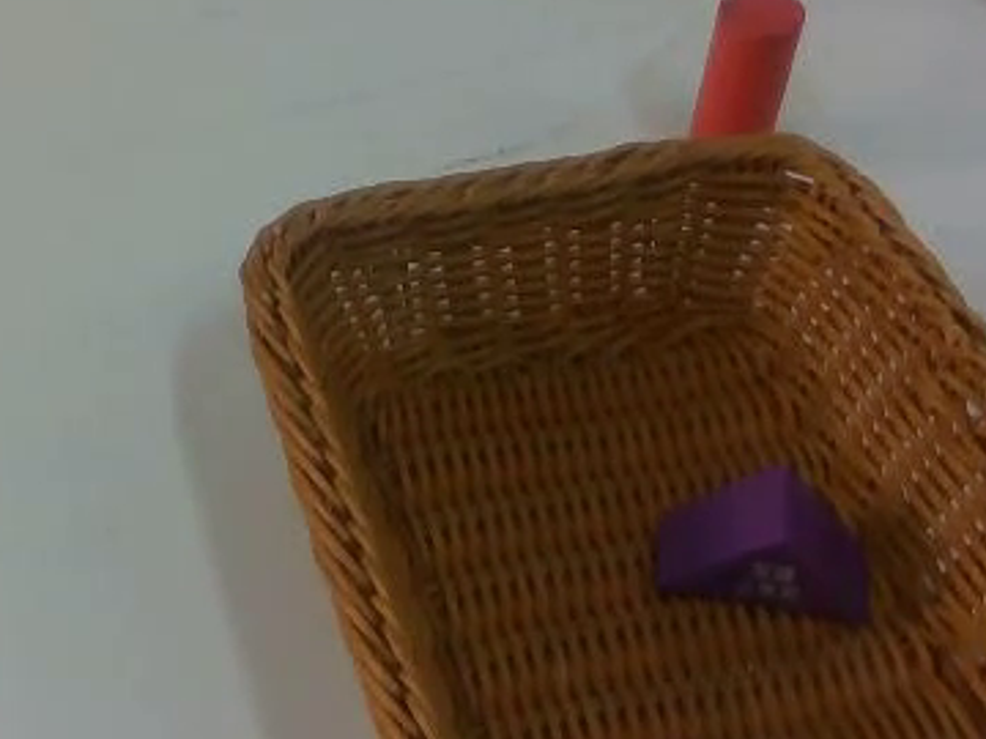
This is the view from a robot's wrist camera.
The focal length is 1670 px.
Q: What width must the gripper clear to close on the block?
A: 0.041 m
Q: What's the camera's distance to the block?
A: 0.474 m
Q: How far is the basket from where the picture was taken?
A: 0.471 m
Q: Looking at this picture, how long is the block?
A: 0.058 m
